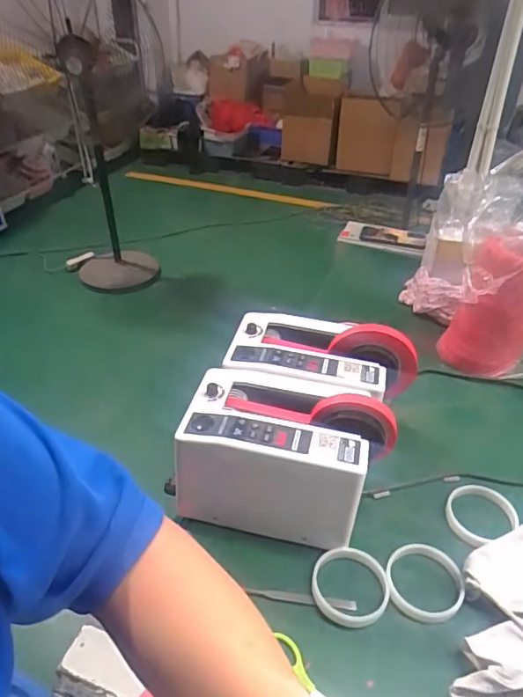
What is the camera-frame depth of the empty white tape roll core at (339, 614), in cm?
55.6
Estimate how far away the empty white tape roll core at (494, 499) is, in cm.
63.3
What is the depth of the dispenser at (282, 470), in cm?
61.1
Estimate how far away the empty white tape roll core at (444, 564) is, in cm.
56.2
